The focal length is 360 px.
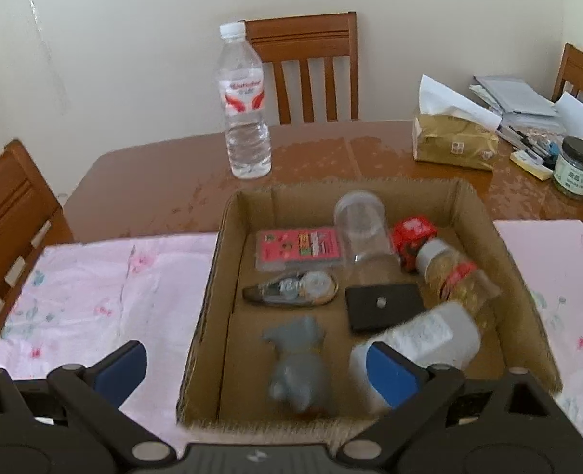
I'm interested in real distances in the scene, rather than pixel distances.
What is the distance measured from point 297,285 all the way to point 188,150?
39.2cm

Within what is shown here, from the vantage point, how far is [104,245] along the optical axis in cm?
41.7

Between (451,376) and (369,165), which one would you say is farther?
(369,165)

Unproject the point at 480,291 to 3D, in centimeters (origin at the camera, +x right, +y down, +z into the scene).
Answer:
(14.8, 4.0, 25.0)

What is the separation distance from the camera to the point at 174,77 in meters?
1.153

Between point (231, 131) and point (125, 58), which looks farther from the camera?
point (125, 58)

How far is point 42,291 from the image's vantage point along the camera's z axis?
36.6 cm

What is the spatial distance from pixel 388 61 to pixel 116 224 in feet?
3.600

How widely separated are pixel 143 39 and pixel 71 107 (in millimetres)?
420

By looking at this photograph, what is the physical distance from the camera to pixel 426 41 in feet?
3.574

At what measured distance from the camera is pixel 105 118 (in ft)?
4.018

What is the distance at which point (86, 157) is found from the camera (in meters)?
1.330

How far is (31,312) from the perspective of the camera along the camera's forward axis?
34.0 cm

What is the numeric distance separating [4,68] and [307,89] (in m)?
1.242

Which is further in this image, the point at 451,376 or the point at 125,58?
the point at 125,58

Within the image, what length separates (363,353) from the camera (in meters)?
0.214

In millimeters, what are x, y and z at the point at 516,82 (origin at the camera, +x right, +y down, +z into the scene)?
(883, -605, 1097)

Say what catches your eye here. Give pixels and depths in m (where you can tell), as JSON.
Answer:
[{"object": "tape dispenser", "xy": [294, 291], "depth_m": 0.318}, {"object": "red card", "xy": [299, 247], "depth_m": 0.361}, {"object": "cardboard box", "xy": [213, 285], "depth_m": 0.272}, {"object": "water bottle", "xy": [243, 105]}, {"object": "black plate", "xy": [383, 305], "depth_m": 0.296}, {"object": "clear jar", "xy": [362, 225]}]
